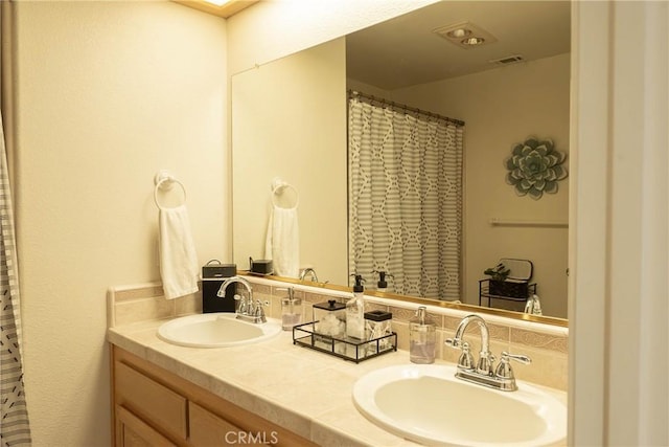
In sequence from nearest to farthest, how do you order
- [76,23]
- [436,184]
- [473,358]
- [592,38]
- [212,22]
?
[592,38] < [473,358] < [436,184] < [76,23] < [212,22]

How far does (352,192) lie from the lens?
5.62 ft

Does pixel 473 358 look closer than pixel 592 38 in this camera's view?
No

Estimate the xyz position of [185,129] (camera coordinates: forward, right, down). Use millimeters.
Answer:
(2047, -663, -419)

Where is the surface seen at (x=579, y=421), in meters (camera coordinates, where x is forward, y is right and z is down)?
(0.46, 0.24, 0.20)

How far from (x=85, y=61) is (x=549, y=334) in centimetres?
183

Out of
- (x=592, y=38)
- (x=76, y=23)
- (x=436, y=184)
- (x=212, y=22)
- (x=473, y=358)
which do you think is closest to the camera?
(x=592, y=38)

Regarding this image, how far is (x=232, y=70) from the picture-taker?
2.19 m

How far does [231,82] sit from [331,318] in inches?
50.6

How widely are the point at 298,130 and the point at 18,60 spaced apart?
1.01 meters

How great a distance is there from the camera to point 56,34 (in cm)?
167

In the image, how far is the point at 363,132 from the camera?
1682 mm

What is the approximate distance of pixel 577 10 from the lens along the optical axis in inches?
18.2

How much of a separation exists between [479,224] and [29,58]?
5.34 ft

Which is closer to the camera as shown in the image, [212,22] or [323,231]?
[323,231]

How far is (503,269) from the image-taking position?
4.30ft

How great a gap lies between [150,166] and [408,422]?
1.43 m

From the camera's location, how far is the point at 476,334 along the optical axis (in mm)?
1304

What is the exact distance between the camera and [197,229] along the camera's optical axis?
2.09 meters

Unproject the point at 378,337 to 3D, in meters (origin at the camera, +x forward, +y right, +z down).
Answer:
(1.45, 0.14, 0.36)

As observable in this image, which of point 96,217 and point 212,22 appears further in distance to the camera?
point 212,22

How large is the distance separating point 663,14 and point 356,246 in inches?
52.5

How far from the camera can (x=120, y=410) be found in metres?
1.75
